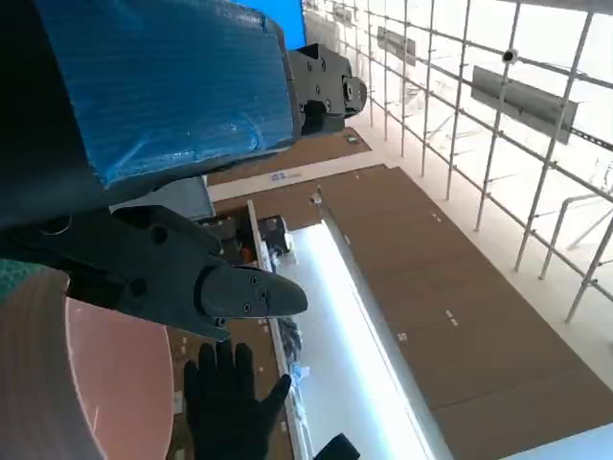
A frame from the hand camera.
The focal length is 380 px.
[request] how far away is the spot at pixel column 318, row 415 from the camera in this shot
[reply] The distance between the lens and the spot at pixel column 318, row 415 is 2.08 m.
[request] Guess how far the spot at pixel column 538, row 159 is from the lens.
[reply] The camera is separated from the spot at pixel column 538, row 159 by 2.55 m.
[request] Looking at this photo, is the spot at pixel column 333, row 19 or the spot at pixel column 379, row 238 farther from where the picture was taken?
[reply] Of the spot at pixel column 333, row 19 and the spot at pixel column 379, row 238, the one sitting further away is the spot at pixel column 333, row 19.
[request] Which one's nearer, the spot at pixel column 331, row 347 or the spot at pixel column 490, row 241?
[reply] Of the spot at pixel column 331, row 347 and the spot at pixel column 490, row 241, the lower depth value goes to the spot at pixel column 331, row 347.
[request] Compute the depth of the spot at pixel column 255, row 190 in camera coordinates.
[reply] The spot at pixel column 255, row 190 sits 3.82 m from the camera.
